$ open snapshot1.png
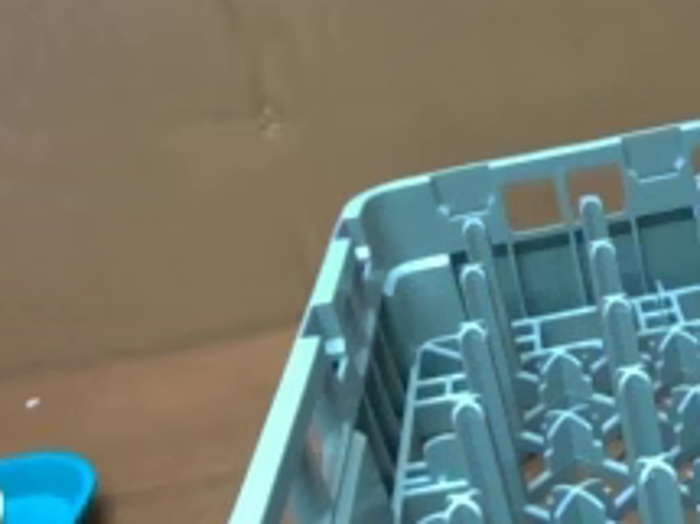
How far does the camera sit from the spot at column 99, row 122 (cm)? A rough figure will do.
63cm.
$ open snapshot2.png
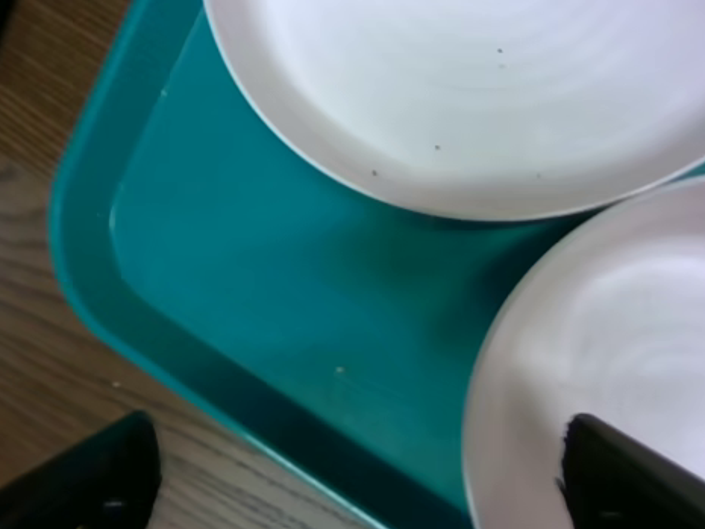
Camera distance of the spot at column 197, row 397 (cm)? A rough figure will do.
17cm.
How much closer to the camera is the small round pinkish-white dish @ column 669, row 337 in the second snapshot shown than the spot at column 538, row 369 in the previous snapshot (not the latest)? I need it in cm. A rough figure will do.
36cm.
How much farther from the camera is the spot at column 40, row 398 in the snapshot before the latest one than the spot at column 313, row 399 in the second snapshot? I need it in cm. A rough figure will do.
49cm.
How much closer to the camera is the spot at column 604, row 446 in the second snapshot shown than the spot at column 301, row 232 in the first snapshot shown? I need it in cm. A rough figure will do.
56cm.
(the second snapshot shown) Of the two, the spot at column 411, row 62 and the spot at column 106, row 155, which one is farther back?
The spot at column 106, row 155.
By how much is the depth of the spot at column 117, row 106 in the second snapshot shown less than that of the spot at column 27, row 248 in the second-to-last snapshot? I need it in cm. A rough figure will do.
49cm.
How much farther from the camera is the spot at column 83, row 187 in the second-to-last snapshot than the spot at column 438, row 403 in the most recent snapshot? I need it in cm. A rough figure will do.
48cm.
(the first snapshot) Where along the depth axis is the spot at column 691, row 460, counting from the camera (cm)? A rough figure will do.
41cm.
